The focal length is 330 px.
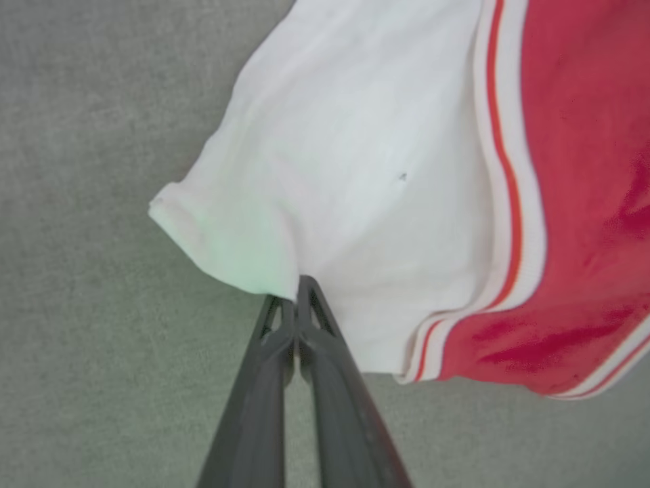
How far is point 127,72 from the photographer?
117 millimetres

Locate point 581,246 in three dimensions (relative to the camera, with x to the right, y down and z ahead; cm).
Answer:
(10.8, 0.1, 14.8)

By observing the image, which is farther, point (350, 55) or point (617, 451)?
point (617, 451)

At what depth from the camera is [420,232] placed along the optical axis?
139mm

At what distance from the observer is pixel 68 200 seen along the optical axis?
12.0 cm

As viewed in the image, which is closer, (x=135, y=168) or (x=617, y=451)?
(x=135, y=168)

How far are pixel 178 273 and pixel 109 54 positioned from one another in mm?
87

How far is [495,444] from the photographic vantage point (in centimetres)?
17.2

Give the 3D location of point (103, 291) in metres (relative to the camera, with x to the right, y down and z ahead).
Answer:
(-0.088, 0.019, 0.126)

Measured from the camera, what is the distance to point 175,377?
0.136 meters

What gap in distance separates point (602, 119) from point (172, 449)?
24.2 centimetres

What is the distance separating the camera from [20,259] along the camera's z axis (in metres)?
0.120

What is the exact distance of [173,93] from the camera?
0.120m

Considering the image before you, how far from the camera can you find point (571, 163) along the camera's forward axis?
0.155 meters

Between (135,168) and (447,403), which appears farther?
(447,403)

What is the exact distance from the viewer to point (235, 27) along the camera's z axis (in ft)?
0.393

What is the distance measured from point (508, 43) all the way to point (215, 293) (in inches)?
5.85

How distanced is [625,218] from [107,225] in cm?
22.0

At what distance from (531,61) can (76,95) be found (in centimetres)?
18.0

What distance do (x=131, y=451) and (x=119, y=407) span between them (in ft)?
0.070

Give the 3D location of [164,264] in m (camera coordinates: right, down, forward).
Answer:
(-0.063, 0.008, 0.128)
